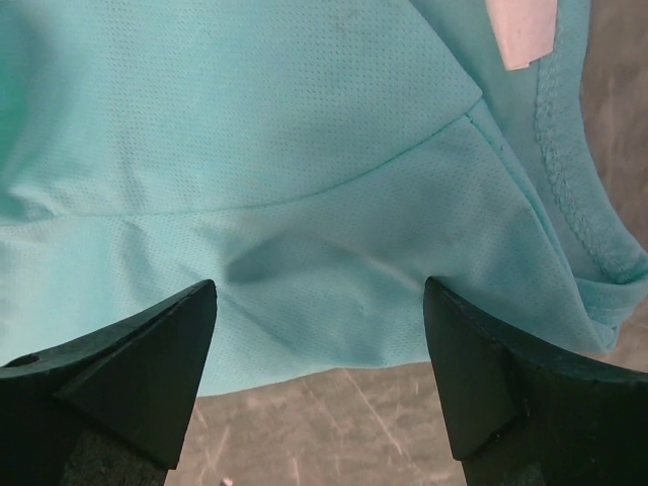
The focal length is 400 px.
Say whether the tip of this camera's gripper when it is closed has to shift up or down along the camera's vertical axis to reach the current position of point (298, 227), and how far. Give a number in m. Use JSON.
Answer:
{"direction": "up", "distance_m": 0.023}

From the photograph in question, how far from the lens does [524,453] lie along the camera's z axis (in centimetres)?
7.1

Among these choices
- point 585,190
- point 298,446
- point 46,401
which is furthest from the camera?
point 298,446

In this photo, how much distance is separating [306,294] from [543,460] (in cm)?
9.8

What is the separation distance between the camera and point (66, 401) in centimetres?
6.6

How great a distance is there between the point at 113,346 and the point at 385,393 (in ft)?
0.418

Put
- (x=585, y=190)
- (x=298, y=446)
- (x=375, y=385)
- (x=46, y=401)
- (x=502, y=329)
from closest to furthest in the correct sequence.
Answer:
(x=46, y=401) → (x=502, y=329) → (x=585, y=190) → (x=375, y=385) → (x=298, y=446)

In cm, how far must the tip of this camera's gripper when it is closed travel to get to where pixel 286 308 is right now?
1.7

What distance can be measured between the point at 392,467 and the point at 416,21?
0.658 feet

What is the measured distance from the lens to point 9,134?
0.145 m

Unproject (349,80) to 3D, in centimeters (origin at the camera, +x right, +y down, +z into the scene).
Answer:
(0.5, -4.7, 11.6)

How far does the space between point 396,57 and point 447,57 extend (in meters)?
0.014

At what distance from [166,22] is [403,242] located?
10.4cm

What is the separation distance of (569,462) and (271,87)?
117 millimetres

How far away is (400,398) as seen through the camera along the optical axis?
17.9cm

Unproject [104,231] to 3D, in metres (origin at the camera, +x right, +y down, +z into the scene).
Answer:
(-0.091, -0.004, 0.158)

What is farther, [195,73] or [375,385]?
[375,385]

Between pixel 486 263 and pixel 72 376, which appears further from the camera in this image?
pixel 486 263

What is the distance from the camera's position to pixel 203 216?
14.4 centimetres

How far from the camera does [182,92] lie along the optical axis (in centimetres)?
13.1

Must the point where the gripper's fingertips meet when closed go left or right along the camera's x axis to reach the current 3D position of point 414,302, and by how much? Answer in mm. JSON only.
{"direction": "right", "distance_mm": 35}

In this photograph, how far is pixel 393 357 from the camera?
156 mm

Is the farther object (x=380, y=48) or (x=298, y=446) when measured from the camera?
(x=298, y=446)

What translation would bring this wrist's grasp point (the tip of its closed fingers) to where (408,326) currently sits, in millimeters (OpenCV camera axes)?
(34, 14, 1)

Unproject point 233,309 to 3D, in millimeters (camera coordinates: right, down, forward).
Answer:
(-40, 27, 161)

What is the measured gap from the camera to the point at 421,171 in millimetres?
124

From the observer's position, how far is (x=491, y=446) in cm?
8.4
